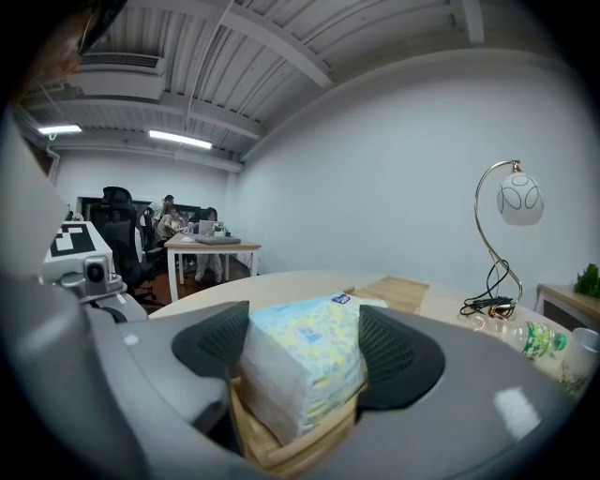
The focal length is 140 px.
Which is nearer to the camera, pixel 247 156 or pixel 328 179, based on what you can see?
pixel 328 179

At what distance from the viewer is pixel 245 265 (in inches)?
116.74

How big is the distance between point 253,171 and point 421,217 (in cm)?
288.6

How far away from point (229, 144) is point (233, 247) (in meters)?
3.180

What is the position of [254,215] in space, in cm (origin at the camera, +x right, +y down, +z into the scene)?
(-90.4, -38.3, 257.6)

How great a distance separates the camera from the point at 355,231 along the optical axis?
3.880 feet

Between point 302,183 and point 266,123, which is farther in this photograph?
point 266,123

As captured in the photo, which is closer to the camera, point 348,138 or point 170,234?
point 348,138

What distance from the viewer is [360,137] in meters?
1.105

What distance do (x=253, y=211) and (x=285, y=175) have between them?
106.4cm

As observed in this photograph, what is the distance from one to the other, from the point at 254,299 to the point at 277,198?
1.865 metres

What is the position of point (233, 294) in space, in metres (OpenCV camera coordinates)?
(-0.174, 0.151, 0.325)

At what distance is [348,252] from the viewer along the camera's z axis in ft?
4.041

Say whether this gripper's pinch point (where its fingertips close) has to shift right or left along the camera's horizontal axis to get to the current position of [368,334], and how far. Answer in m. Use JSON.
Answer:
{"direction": "right", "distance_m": 0.046}

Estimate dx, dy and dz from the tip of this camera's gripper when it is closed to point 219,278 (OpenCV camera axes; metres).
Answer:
(-1.233, 0.599, 1.797)

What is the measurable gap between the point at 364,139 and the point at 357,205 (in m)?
0.625

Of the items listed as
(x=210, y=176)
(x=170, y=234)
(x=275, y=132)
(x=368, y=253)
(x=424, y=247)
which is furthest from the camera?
(x=210, y=176)

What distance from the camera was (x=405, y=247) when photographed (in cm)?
88.9

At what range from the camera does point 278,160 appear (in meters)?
2.032

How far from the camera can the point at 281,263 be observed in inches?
77.15

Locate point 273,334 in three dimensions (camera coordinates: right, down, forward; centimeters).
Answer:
(-1.7, 5.9, 7.4)

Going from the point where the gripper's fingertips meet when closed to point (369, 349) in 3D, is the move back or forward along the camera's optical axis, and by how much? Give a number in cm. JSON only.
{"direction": "back", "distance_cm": 4.1}

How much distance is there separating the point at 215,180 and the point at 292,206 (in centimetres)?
292.5

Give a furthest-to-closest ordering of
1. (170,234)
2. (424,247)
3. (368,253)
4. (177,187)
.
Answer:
1. (177,187)
2. (170,234)
3. (368,253)
4. (424,247)

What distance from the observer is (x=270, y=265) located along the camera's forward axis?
2171 millimetres

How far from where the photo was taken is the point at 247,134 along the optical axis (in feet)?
7.340

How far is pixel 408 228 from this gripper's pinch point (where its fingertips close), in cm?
108.6
